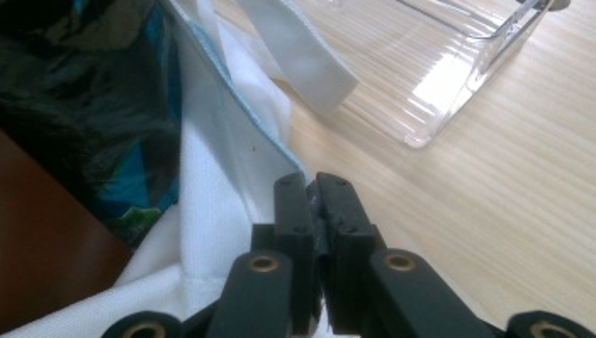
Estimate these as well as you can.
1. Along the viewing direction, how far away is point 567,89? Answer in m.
approx. 0.263 metres
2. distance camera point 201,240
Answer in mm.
approx. 126 millimetres
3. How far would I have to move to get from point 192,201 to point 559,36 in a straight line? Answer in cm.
approx. 31.1 centimetres
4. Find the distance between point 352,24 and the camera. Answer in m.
approx. 0.287 metres
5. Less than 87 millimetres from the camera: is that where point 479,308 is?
nope
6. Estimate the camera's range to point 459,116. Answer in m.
approx. 0.241 metres
